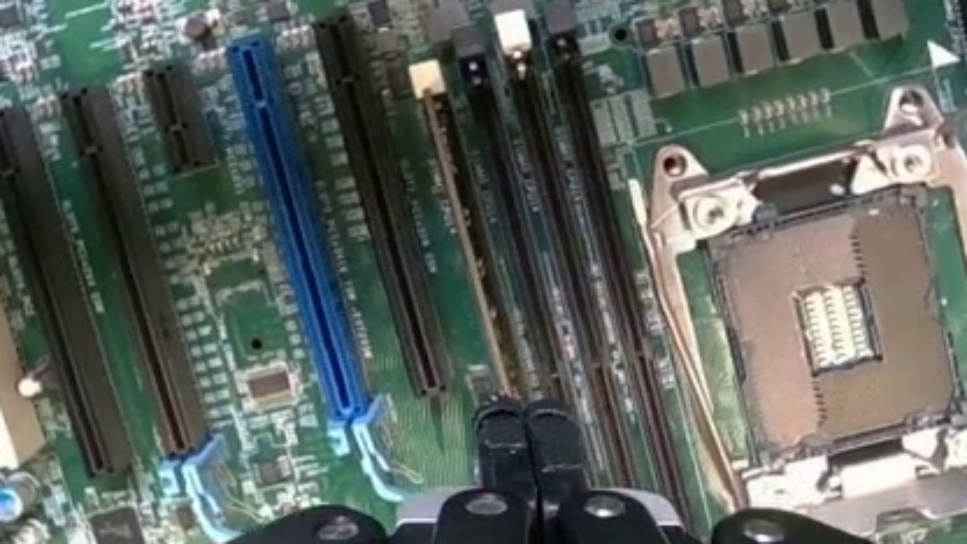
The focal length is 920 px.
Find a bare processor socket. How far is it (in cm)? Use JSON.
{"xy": [844, 317], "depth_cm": 21.5}
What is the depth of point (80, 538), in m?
0.227
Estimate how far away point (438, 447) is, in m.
0.222
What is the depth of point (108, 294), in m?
0.221
